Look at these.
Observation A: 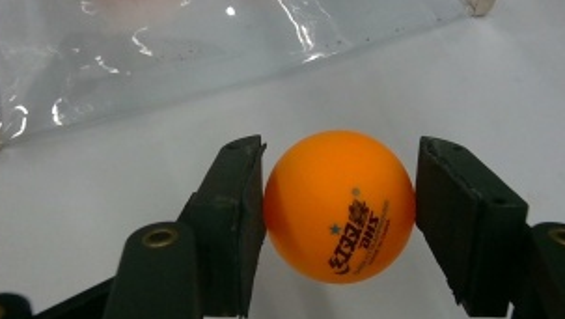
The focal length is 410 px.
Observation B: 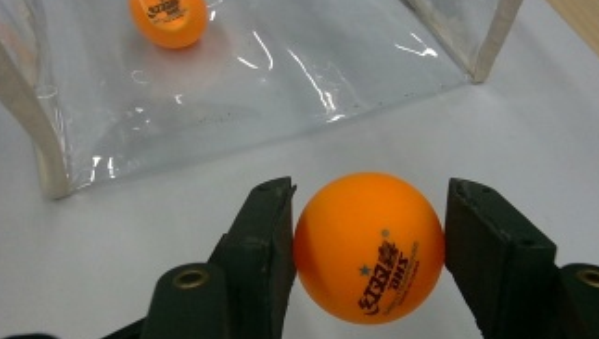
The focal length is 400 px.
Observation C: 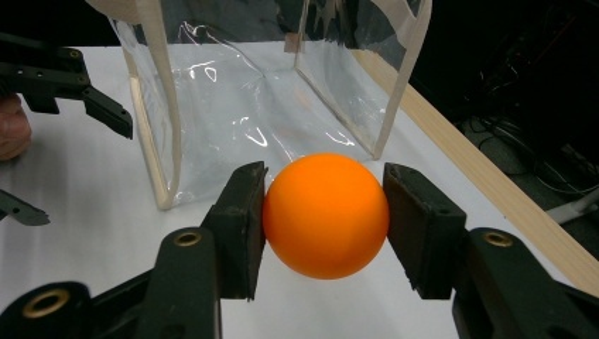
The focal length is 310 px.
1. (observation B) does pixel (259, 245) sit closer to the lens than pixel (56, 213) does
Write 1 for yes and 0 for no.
1
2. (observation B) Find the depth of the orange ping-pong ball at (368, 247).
roughly 7.4 cm
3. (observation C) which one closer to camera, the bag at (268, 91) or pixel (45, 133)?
pixel (45, 133)
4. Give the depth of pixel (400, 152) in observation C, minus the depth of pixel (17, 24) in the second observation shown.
15.3 cm
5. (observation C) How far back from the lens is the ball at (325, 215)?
roughly 7.9 cm
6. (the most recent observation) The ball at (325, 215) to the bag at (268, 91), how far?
roughly 36.0 cm
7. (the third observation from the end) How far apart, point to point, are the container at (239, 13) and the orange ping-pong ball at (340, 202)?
roughly 15.0 cm
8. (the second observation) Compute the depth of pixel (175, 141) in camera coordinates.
roughly 21.2 cm
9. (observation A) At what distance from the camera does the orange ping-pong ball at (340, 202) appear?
roughly 7.5 cm
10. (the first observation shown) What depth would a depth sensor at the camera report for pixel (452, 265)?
roughly 7.8 cm
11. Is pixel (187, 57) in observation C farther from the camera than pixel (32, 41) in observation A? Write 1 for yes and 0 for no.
1
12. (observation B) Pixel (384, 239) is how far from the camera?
roughly 7.4 cm
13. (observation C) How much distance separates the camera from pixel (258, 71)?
roughly 42.9 cm
